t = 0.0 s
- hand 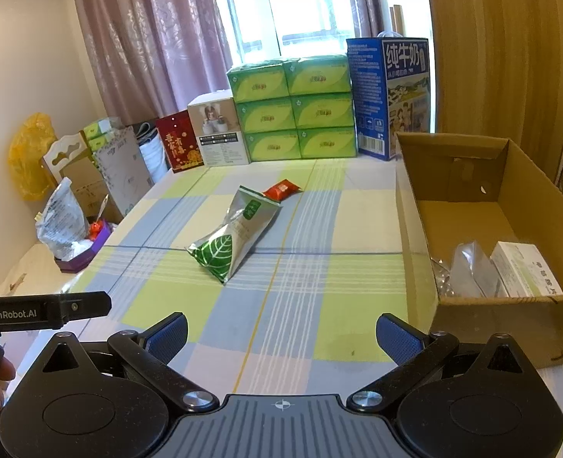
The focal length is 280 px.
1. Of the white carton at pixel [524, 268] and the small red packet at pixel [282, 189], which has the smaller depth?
The white carton
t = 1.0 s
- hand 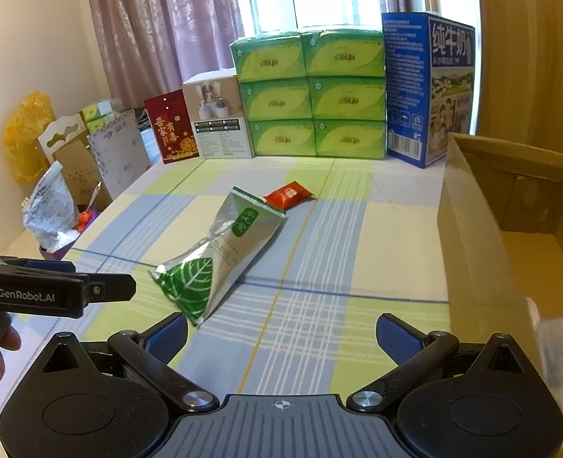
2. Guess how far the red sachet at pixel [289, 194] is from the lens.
42.8 centimetres
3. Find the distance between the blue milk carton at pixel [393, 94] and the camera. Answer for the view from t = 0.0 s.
54.2 centimetres
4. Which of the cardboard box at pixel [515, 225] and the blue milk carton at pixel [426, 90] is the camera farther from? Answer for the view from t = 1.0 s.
The blue milk carton
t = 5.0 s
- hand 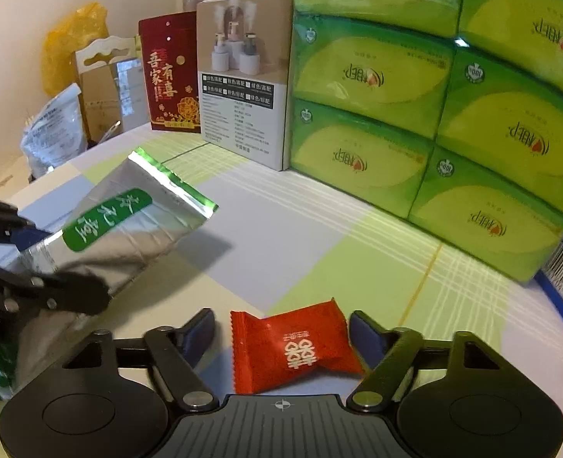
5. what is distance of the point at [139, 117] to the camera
90.4 centimetres
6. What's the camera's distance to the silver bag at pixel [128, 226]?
14.9 centimetres
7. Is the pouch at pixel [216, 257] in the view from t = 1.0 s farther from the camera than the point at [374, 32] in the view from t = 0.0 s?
No
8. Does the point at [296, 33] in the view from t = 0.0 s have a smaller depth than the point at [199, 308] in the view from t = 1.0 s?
No
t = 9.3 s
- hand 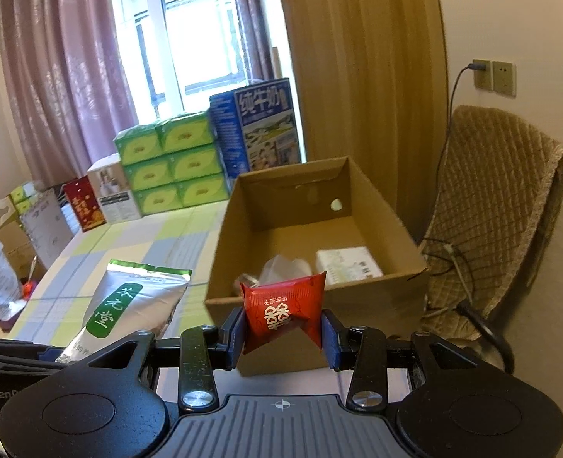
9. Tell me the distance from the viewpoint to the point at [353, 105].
78.4 centimetres
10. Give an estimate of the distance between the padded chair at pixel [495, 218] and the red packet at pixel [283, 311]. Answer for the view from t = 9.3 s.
71.0 centimetres
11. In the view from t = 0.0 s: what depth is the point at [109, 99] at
164.0 centimetres
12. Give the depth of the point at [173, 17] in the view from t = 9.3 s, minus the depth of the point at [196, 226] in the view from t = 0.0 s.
83.8 centimetres
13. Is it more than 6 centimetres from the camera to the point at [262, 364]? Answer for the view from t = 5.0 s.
Yes
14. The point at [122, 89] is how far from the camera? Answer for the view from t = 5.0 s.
78.1 centimetres
